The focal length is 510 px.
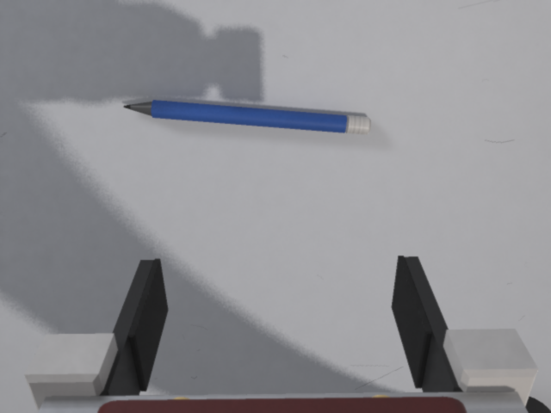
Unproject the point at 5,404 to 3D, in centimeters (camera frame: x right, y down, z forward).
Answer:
(-18.1, 13.3, 33.9)

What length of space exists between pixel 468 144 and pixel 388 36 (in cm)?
6.5

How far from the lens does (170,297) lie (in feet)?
0.948

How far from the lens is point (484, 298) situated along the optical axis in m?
0.285

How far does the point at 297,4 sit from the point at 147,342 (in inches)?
6.02

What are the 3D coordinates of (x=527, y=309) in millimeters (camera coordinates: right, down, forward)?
(143, 58, 288)

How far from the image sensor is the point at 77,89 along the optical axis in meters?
0.229

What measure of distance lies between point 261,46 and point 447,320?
0.187 m

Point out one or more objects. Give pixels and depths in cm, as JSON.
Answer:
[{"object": "pen", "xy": [254, 116], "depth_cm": 22.6}]

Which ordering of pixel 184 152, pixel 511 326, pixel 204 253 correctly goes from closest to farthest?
pixel 184 152
pixel 204 253
pixel 511 326

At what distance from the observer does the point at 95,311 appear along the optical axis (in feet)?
0.969

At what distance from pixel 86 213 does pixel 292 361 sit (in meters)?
0.151

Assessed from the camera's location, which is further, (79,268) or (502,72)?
(79,268)

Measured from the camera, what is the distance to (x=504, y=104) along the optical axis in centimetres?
22.9

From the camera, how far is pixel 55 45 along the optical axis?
0.721 feet

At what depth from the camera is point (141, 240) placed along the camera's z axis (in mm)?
270

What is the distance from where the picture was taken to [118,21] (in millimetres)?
214

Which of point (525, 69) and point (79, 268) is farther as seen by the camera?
point (79, 268)
